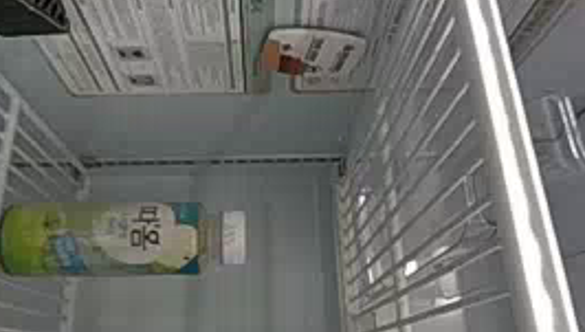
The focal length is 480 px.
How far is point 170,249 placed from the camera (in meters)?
0.327

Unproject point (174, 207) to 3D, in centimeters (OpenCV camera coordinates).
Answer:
(-8.6, 3.0, 34.1)

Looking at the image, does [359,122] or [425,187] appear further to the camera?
[359,122]

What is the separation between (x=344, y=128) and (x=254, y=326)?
0.718ft

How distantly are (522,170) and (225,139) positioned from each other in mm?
331

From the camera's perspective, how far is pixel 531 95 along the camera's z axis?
1.372 ft

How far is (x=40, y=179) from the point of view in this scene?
0.419 metres

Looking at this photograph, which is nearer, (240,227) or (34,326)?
(240,227)

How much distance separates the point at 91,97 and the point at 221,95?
0.108m

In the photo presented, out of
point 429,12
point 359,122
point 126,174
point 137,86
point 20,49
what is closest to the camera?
point 429,12

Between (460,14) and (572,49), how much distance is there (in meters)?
0.214

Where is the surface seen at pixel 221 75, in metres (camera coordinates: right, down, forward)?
(-0.056, -0.069, 0.366)

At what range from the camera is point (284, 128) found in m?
0.449

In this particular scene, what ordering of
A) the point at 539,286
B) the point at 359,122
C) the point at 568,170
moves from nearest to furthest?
the point at 539,286, the point at 568,170, the point at 359,122

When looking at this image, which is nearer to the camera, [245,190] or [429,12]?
[429,12]

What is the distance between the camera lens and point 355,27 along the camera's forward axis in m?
0.323

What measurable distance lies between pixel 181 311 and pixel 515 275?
394mm

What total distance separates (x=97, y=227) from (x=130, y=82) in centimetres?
11.7

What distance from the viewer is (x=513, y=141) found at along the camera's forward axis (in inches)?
6.65

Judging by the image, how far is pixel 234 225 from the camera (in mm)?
342

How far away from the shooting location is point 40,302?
42.2 centimetres

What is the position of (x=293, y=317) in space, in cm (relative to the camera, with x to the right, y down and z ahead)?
(0.0, 15.6, 48.8)

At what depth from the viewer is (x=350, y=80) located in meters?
0.375
